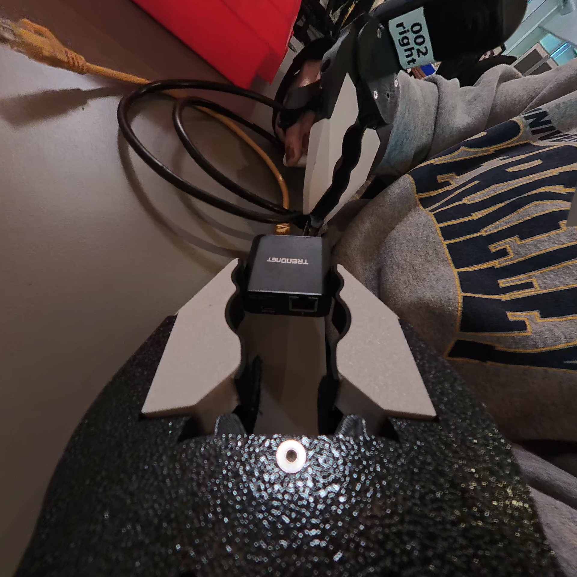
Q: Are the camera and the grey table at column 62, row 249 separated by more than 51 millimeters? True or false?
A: True
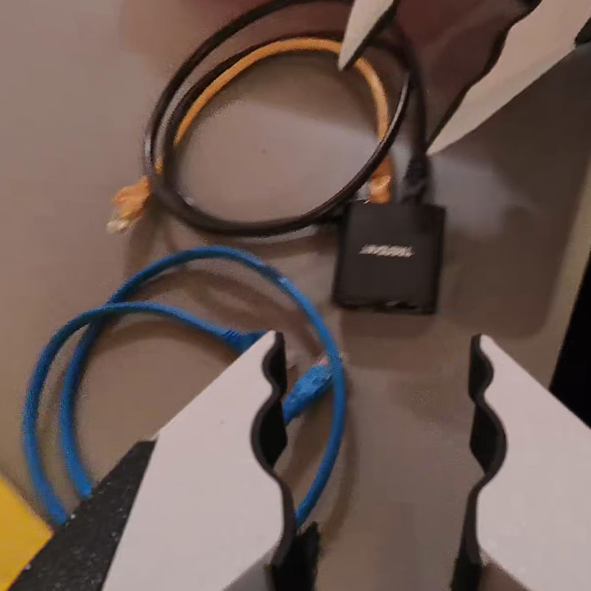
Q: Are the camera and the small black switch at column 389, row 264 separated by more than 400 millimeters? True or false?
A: False
